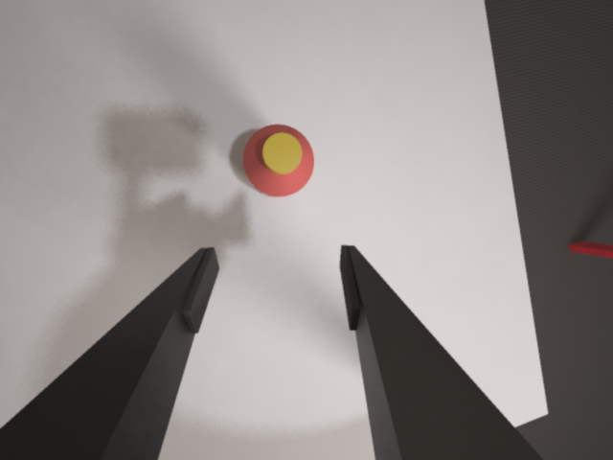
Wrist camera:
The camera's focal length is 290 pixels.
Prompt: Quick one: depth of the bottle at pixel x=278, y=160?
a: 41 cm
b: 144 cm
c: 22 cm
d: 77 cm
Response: c: 22 cm

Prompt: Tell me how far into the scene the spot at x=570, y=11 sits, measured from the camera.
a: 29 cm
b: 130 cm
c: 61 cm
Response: b: 130 cm

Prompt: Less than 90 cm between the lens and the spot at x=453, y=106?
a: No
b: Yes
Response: b: Yes

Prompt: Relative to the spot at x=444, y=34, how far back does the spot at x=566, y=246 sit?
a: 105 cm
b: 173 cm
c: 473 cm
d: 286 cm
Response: a: 105 cm

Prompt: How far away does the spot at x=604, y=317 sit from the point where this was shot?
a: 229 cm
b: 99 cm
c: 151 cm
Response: c: 151 cm

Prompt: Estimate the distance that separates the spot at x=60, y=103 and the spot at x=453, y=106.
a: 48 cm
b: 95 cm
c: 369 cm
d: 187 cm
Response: a: 48 cm

